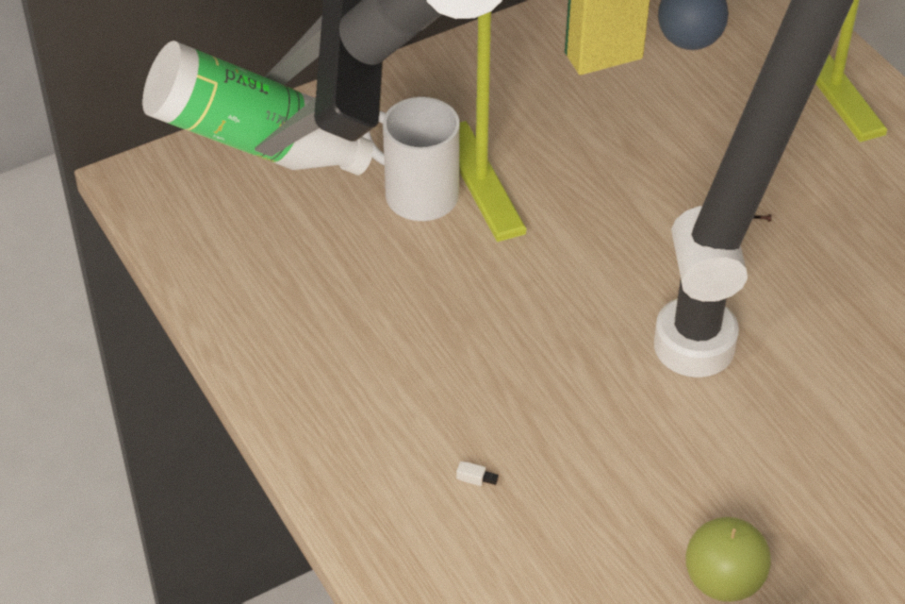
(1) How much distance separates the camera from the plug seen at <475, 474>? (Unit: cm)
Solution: 156 centimeters.
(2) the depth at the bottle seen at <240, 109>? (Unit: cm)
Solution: 138 centimeters.
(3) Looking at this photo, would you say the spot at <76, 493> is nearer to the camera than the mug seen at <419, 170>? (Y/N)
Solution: N.
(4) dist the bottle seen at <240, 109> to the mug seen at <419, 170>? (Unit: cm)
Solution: 37 centimeters.
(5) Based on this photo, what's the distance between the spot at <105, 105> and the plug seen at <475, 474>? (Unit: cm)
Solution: 54 centimeters.
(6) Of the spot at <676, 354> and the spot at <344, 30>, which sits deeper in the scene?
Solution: The spot at <676, 354>.
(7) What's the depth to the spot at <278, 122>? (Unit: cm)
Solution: 140 centimeters.
